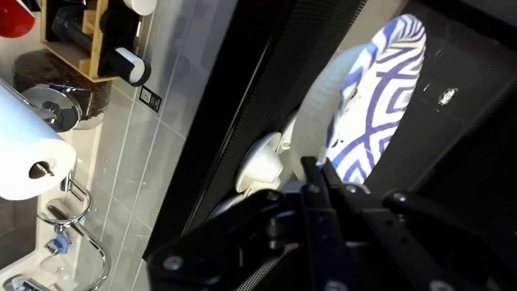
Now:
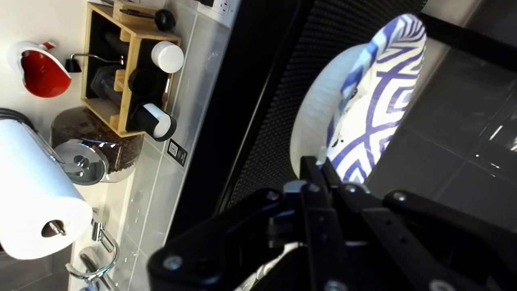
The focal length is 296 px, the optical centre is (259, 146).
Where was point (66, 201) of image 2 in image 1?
[50, 144]
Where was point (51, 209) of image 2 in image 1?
[38, 150]
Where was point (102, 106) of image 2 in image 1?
[67, 50]
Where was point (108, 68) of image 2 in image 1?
[69, 9]
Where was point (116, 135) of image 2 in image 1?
[86, 80]
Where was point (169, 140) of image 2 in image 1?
[141, 87]
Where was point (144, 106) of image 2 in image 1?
[117, 50]
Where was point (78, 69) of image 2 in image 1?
[37, 8]
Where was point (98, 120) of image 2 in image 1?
[64, 64]
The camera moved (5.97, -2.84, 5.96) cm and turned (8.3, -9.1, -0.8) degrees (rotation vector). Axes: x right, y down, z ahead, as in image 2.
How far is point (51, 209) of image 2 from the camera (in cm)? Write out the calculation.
Match in image 1: (38, 150)
Lens distortion: small
Without the rotation = (38, 150) rotated by (-8.3, 9.1, 0.8) degrees = (102, 188)
Disparity in x = 102 - 51 = 51 px
Pixels from centre = 102 - 259 = -157 px
Depth = (focal length * move right - pixels from centre * move ahead) / disparity = (296 * 5.97 - (-157) * 5.96) / 51 = (1767.12 - (-935.72)) / 51 = 2702.84 / 51 = 53.0 cm
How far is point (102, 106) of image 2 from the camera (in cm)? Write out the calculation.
Match in image 1: (67, 50)
Lens distortion: small
Without the rotation = (67, 50) rotated by (-8.3, 9.1, 0.8) degrees = (134, 99)
Disparity in x = 134 - 102 = 32 px
Pixels from centre = 134 - 259 = -125 px
Depth = (focal length * move right - pixels from centre * move ahead) / disparity = (296 * 5.97 - (-125) * 5.96) / 32 = (1767.12 - (-745)) / 32 = 2512.12 / 32 = 78.5 cm
